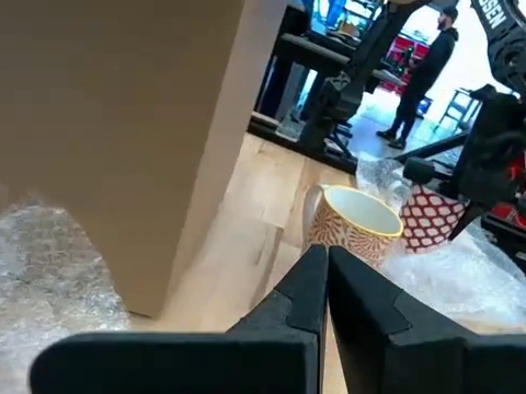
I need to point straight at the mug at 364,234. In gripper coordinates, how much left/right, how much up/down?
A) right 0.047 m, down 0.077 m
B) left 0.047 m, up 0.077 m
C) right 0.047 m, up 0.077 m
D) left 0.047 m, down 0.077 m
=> A) right 0.047 m, down 0.077 m
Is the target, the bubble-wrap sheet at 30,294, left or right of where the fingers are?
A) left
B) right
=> A) left
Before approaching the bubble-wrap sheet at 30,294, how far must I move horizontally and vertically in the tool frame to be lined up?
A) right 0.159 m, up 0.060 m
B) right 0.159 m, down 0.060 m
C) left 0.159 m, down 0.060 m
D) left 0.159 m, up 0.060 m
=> C) left 0.159 m, down 0.060 m
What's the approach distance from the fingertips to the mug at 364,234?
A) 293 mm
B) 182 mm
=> B) 182 mm
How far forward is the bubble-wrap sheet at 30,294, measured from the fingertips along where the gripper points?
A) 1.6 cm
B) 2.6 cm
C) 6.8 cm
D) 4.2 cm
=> C) 6.8 cm
